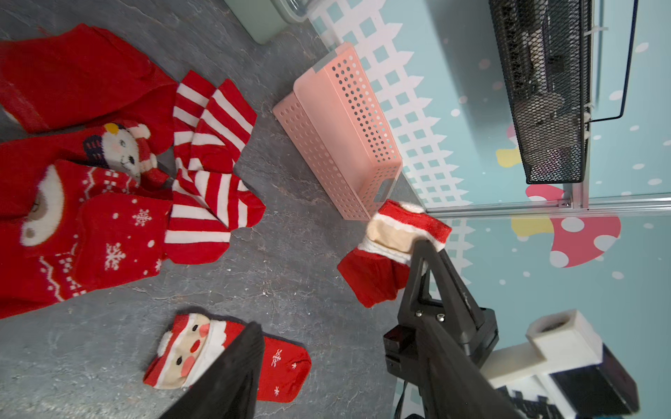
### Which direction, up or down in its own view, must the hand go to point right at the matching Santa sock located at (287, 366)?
Down.

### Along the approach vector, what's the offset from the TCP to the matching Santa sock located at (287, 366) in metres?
0.179m.

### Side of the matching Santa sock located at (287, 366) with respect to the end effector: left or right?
Left.

